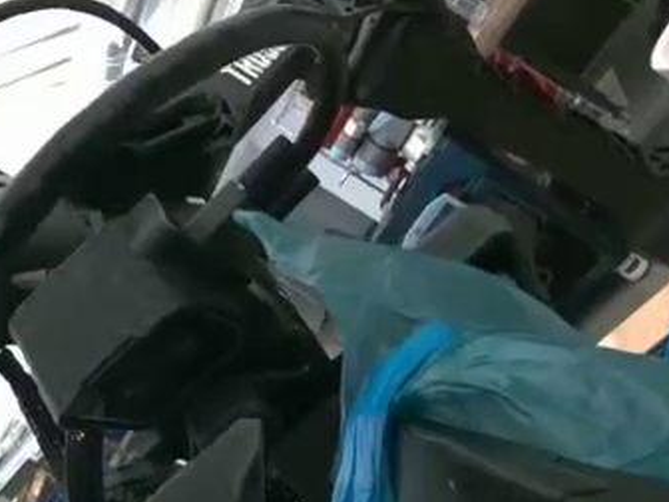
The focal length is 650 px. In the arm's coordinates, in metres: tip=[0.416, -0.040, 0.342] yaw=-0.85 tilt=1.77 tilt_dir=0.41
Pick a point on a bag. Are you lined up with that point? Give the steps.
Bag: pixel (391, 417)
Where the gripper would land if lowered straight down: (324, 440)
Offset right in the image ≈ 0.009 m
Offset up in the image ≈ -0.009 m, ignoring height (the point only appears above the landing spot because of the viewpoint)
Image right, in the arm's axes = (cos(yaw), sin(yaw)) = (cos(-0.85), sin(-0.85)) = (0.660, -0.751)
Image up, in the arm's axes = (-sin(yaw), cos(yaw)) = (0.751, 0.660)
Move = offset right × image right + offset up × image up = 0.009 × (0.660, -0.751) + (-0.009) × (0.751, 0.660) = (-0.001, -0.013) m
Target = tip + move = (0.416, -0.040) + (-0.001, -0.013) = (0.415, -0.053) m
Length of the move = √((-0.001)² + (-0.013)²) = 0.013 m
Lined up (within 0.02 m)? 0.013 < 0.02, so yes
